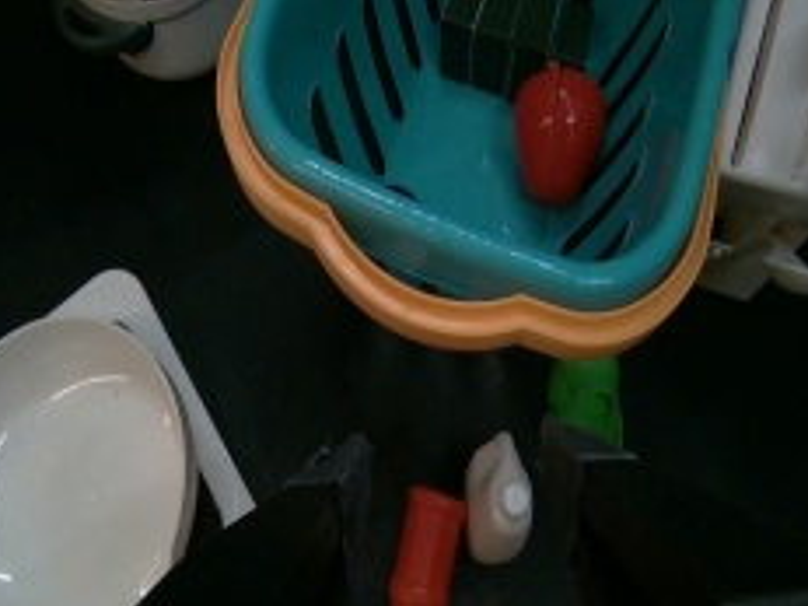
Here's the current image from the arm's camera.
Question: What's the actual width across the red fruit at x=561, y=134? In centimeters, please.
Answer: Approximately 4.3 centimeters

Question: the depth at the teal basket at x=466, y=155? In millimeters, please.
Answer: Approximately 332 millimeters

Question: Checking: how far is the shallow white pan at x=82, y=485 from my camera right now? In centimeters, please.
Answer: Approximately 25.7 centimeters

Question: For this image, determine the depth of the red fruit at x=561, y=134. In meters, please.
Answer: Approximately 0.292 meters

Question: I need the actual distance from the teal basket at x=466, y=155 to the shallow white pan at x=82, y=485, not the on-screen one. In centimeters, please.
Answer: Approximately 24.5 centimeters

